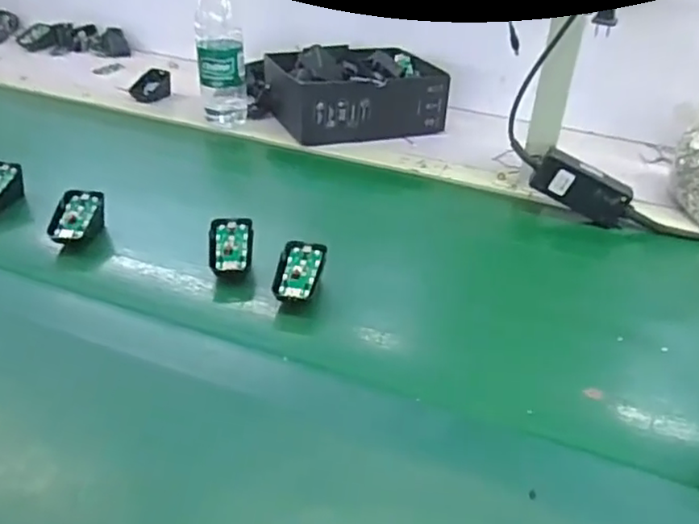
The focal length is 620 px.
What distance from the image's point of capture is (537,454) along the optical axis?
1.490 feet

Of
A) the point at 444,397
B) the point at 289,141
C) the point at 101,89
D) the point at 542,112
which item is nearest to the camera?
the point at 444,397

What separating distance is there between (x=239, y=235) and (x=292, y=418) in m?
0.23

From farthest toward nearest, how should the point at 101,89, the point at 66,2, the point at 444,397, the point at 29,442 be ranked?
1. the point at 66,2
2. the point at 101,89
3. the point at 444,397
4. the point at 29,442

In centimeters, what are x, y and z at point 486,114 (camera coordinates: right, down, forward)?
(22.5, -24.1, 100.5)

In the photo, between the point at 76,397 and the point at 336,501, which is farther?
the point at 76,397

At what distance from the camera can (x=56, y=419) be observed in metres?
0.47

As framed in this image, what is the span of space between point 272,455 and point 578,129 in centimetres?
83.8

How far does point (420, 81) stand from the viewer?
3.032 ft

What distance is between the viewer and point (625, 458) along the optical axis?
17.91 inches

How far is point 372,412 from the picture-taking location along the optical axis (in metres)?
0.50

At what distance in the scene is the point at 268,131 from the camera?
3.096 feet

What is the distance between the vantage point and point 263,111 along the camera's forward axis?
100.4 centimetres

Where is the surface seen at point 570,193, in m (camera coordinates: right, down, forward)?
(0.269, -0.083, 0.742)

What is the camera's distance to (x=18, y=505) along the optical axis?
0.41 metres

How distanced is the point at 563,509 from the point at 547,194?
445mm

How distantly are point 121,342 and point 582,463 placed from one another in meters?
0.39

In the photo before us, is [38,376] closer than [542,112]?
Yes

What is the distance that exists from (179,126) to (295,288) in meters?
0.54

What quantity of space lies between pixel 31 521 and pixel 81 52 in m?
1.06

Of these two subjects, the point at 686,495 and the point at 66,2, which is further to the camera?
the point at 66,2

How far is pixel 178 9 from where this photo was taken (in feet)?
3.90

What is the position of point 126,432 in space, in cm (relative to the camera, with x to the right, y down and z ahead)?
(-16.5, 12.6, 46.5)
